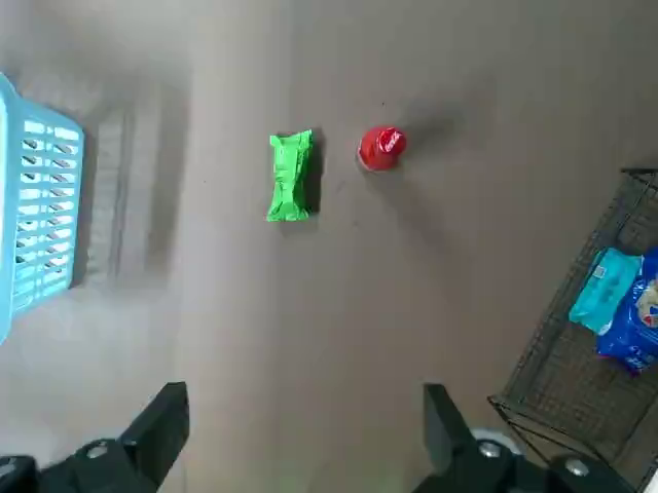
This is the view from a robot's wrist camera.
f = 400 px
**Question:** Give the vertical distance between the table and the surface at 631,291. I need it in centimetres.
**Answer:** 5.9

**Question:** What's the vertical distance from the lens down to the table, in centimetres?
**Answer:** 58.0

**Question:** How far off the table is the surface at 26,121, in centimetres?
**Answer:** 15.7

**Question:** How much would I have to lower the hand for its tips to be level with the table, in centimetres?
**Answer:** 43.4

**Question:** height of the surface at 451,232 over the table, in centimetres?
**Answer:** 0.0

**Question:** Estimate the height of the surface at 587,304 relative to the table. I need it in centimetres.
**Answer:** 4.2

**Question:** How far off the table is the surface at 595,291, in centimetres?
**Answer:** 4.2

